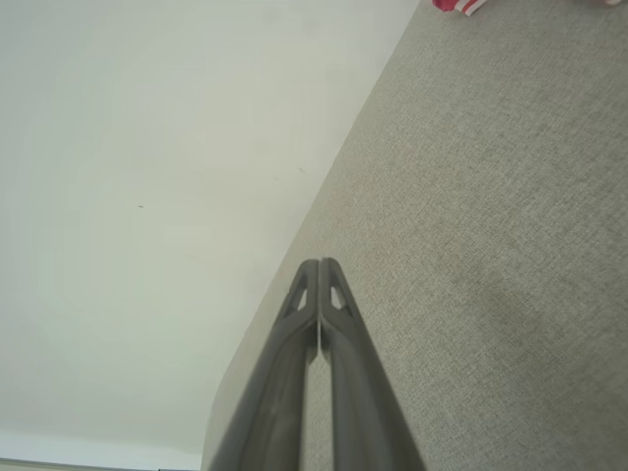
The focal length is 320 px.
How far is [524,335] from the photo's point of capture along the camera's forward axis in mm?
133

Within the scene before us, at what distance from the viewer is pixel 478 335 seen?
6.00 inches

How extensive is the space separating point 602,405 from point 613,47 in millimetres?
158

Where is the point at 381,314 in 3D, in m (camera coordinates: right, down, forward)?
(0.048, 0.057, 0.226)

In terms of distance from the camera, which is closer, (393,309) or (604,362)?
(604,362)

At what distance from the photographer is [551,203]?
5.68 inches

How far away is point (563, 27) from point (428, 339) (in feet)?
0.620

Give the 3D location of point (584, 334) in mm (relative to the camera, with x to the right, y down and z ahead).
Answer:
(104, 38, 114)

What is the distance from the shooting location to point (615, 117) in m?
0.131

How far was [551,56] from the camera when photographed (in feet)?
0.571

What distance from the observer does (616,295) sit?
10.9cm

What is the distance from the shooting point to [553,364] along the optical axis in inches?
4.68

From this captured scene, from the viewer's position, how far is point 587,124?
141 mm

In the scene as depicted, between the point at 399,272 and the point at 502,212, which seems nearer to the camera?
the point at 502,212

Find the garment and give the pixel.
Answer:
(458, 5)

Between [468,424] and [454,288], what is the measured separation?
70mm

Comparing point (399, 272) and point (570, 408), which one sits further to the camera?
point (399, 272)

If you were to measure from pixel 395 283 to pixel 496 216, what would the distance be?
8.2cm
